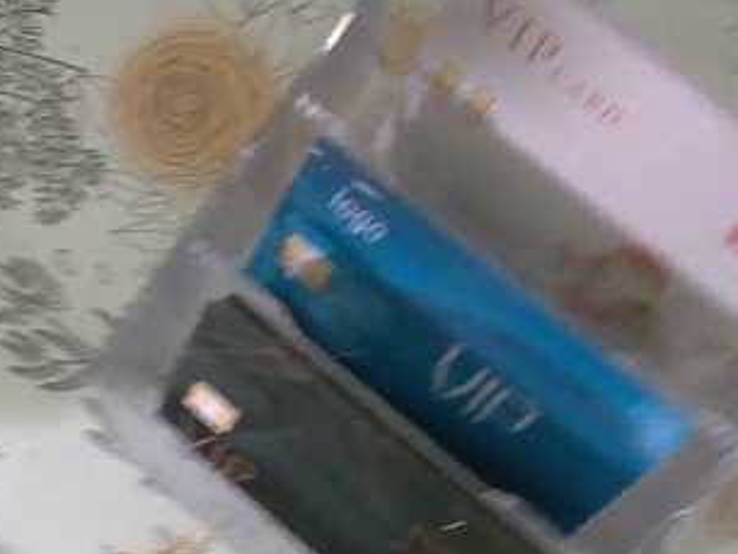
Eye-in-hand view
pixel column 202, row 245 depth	208 millimetres
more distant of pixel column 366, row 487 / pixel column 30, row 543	pixel column 30, row 543
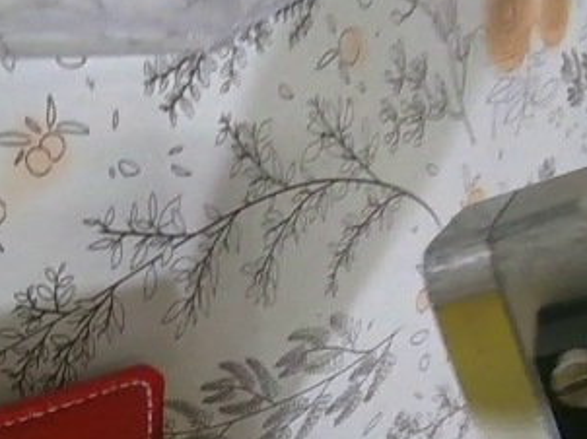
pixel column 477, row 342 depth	88 millimetres
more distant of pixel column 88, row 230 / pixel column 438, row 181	pixel column 438, row 181
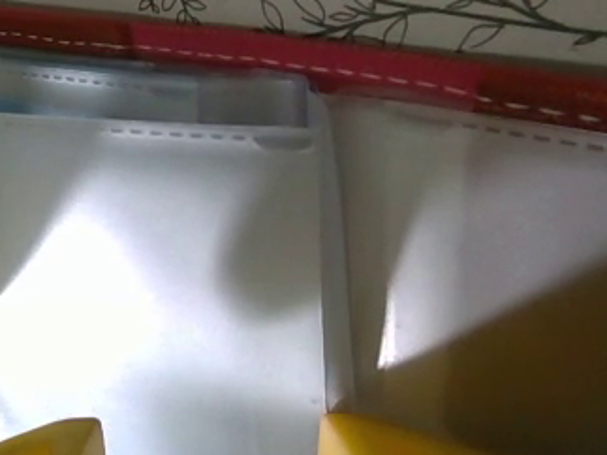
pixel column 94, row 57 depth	90 millimetres
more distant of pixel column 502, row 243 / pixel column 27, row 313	pixel column 27, row 313
